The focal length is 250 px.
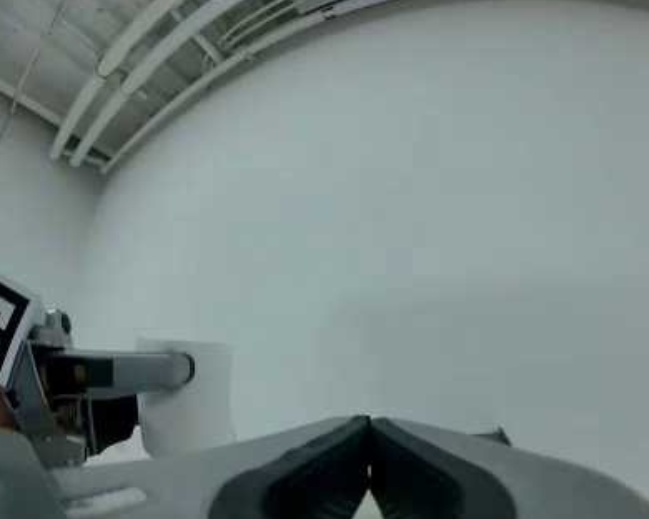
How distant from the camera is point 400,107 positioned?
23.44 inches

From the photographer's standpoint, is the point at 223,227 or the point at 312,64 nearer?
the point at 223,227

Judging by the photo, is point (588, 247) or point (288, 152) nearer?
point (588, 247)

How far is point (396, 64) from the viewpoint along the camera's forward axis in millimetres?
673

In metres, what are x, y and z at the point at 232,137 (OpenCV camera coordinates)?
(-0.351, -0.461, 0.910)

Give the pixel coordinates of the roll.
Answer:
(188, 396)

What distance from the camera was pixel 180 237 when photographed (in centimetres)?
83.4

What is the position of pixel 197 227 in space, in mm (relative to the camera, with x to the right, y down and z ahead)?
(-414, -111, 798)

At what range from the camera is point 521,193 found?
15.19 inches

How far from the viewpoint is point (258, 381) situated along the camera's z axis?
1.631 feet

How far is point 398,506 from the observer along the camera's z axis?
0.064 metres

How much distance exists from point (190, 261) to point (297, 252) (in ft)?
1.312

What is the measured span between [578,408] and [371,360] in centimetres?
35.7

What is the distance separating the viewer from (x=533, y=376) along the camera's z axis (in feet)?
0.912

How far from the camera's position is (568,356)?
0.261 metres

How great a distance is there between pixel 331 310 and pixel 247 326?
0.217m

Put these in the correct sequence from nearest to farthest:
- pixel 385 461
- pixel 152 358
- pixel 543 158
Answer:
pixel 385 461 < pixel 152 358 < pixel 543 158

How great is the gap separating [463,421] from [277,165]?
2.455 ft
